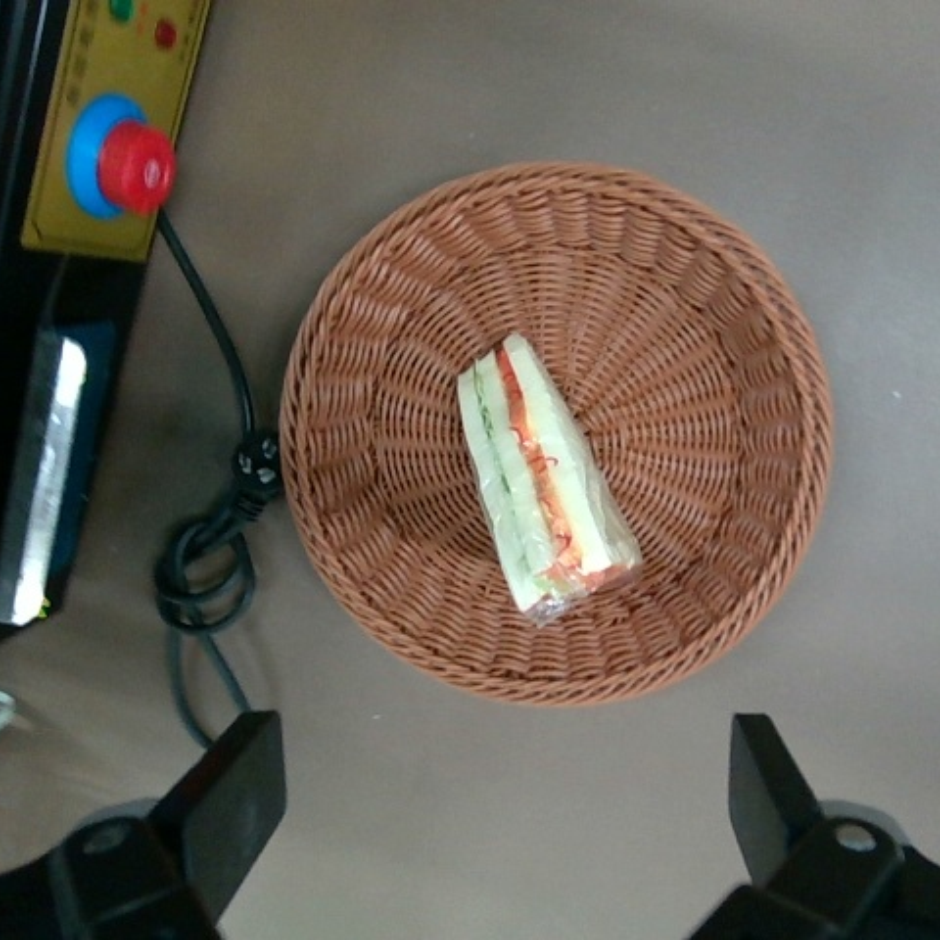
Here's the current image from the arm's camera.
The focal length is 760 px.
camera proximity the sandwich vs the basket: The sandwich.
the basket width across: 28.9 cm.
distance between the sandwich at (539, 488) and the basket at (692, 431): 11.7 cm.
